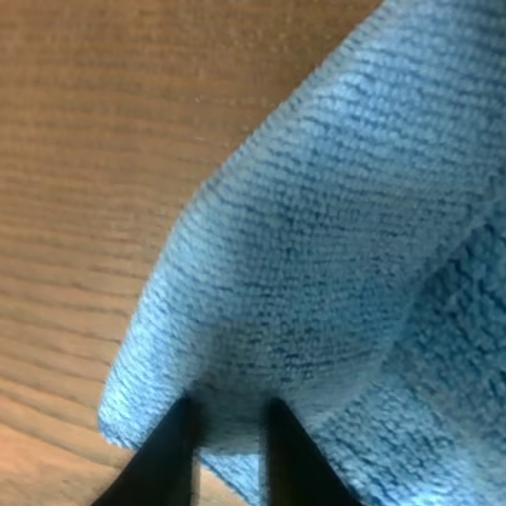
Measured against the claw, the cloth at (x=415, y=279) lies right.
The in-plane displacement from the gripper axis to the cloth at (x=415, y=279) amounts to 3.7 centimeters right and 3.0 centimeters up.
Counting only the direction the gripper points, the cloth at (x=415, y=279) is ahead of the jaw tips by 0.6 centimeters.
